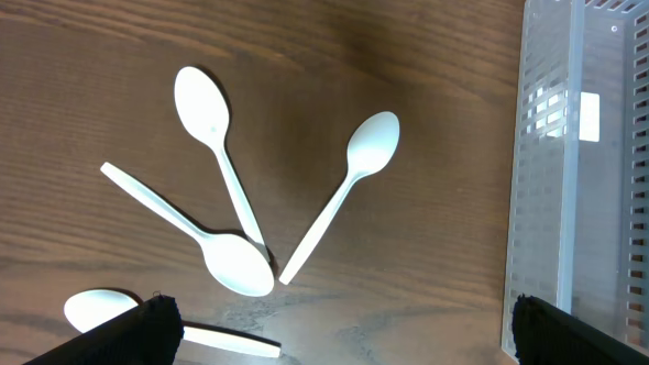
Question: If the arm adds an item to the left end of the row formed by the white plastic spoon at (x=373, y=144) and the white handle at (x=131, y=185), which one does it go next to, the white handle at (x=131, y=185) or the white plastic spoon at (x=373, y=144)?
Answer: the white handle

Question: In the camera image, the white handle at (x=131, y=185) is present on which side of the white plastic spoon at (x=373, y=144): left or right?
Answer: left

